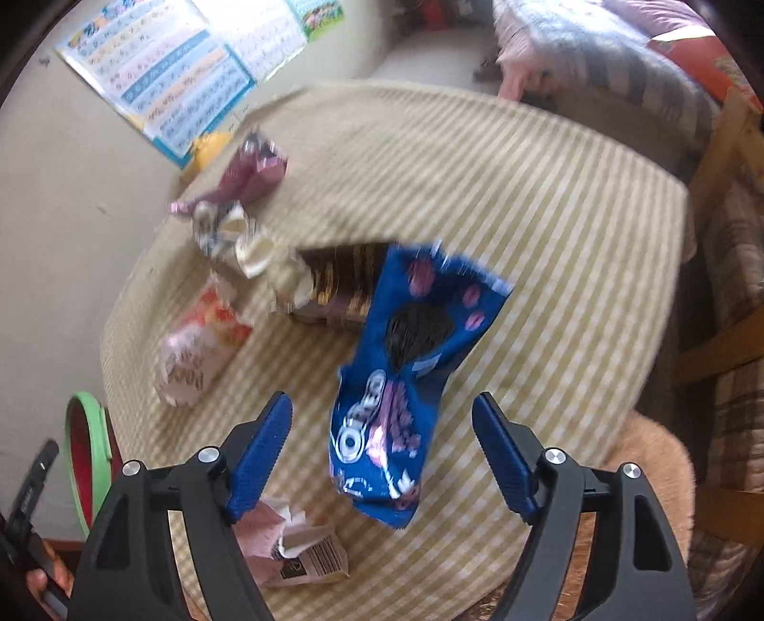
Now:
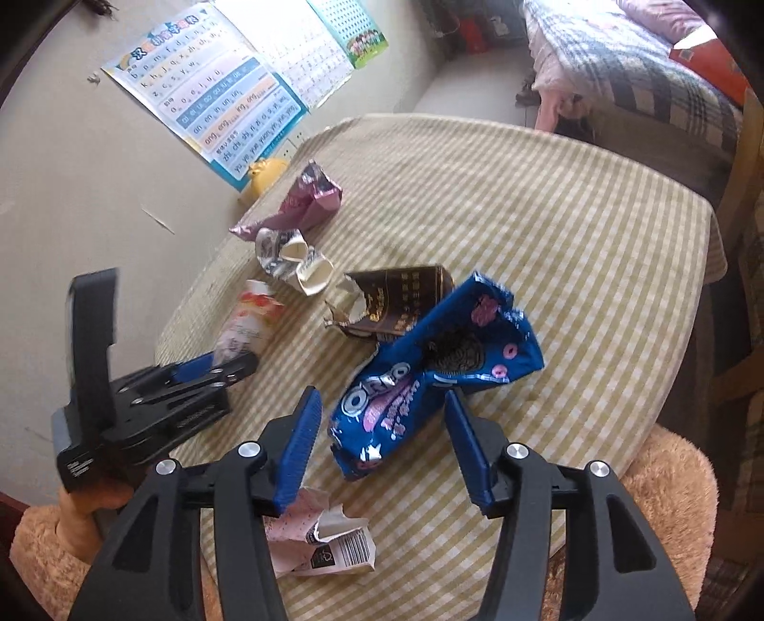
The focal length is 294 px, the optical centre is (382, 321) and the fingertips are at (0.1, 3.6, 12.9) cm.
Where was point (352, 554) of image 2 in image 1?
[323, 563]
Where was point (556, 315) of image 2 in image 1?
[528, 294]
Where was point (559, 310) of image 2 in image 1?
[532, 288]
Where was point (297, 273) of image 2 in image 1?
[236, 252]
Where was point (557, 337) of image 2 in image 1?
[530, 317]
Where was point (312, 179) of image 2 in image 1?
[254, 150]
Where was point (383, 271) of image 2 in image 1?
[332, 246]
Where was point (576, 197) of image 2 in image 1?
[545, 170]
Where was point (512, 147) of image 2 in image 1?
[474, 116]
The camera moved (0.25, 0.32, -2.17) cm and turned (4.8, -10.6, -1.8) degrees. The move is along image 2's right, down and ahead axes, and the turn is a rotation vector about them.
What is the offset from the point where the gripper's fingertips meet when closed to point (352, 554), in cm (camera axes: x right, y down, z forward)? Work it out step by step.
In image 1: (323, 563)
Lens distortion: too large to triangulate
Estimated depth: about 13.0 cm
Right of the camera: about -1.7 cm
Down from the camera: about 13.5 cm
Offset = (right, down, depth) - fingertips = (-1.7, 13.5, 13.0) - (0.1, 3.6, 12.9) = (-1.8, 9.9, 0.1) cm
Between the fingers? no
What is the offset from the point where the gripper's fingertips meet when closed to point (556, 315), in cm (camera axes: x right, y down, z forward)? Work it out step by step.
In image 1: (528, 294)
Lens distortion: too large to triangulate
Estimated depth: about 14.6 cm
Right of the camera: about 9.9 cm
Down from the camera: about -0.3 cm
Offset = (right, down, depth) - fingertips = (9.9, -0.3, 14.6) - (0.1, 3.6, 12.9) = (9.8, -3.9, 1.7) cm
Between the fingers? no
